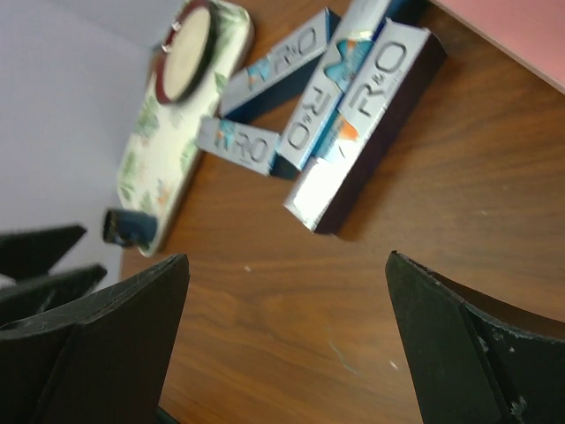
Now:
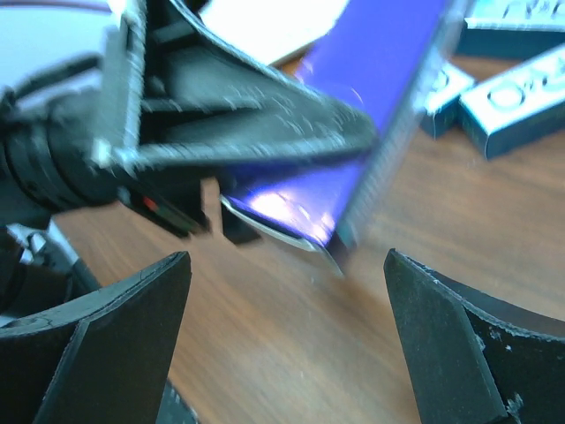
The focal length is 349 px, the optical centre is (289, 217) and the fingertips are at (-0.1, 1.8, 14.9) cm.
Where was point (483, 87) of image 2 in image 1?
[285, 137]
